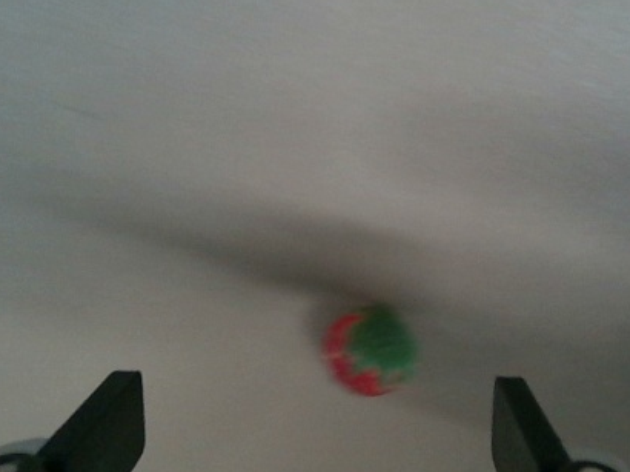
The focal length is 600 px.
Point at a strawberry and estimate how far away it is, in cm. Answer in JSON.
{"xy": [372, 351], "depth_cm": 20.6}
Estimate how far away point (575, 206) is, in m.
0.21
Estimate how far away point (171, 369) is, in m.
0.24
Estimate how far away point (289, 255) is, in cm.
22.0
